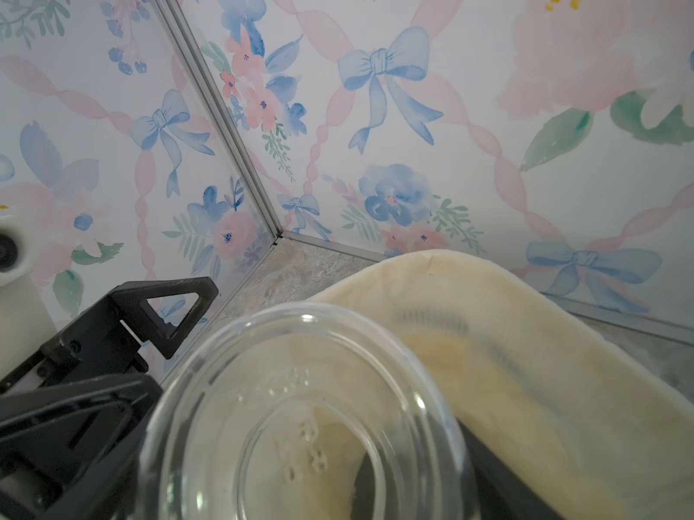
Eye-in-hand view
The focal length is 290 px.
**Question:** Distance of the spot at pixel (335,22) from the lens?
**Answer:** It's 0.437 meters away.

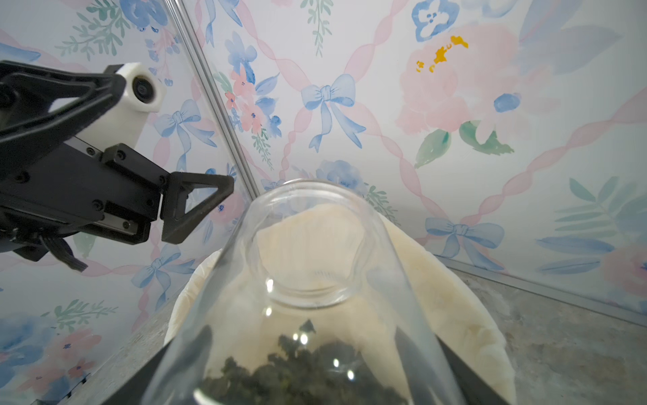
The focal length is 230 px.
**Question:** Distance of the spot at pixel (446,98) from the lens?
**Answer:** It's 0.399 meters away.

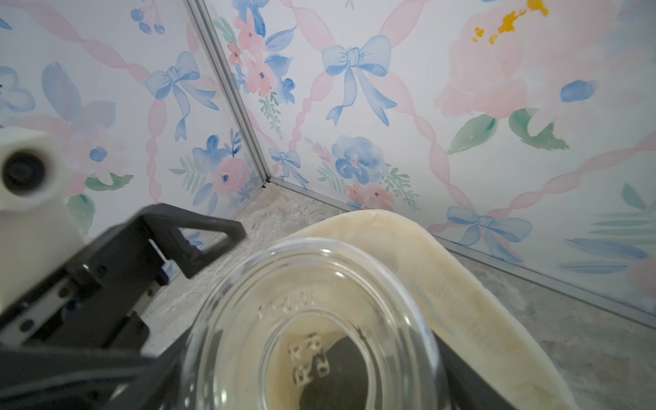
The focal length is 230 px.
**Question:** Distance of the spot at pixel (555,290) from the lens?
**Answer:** It's 0.455 meters away.

